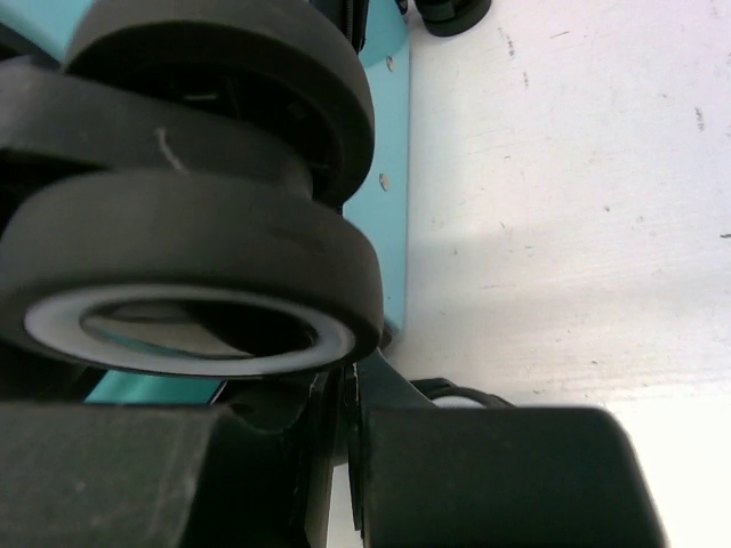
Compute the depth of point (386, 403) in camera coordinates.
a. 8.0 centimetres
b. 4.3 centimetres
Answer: a
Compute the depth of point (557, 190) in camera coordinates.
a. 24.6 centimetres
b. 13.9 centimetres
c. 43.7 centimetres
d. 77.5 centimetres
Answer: a
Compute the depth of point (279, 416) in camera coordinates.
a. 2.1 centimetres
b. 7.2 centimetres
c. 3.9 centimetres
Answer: b
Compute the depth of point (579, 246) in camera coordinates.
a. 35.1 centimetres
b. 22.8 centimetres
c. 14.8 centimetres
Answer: b
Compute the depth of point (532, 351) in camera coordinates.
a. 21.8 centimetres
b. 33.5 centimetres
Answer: a
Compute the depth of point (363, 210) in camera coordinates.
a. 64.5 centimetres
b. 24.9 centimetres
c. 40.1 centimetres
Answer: b
